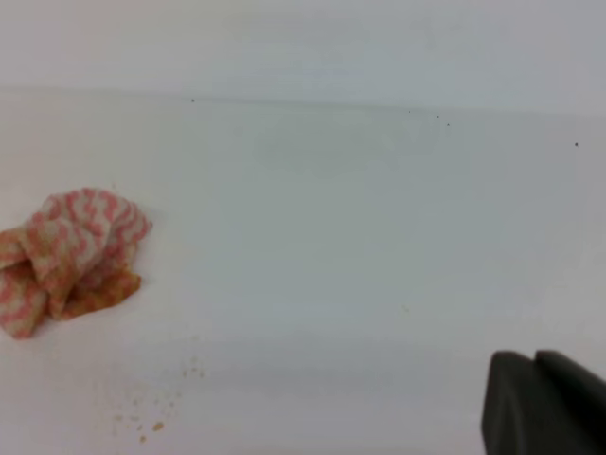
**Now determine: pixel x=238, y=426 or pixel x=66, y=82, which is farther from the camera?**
pixel x=66, y=82

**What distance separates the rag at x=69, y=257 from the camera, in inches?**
12.8

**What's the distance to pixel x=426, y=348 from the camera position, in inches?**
13.7

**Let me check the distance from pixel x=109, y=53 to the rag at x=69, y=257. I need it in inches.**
12.7

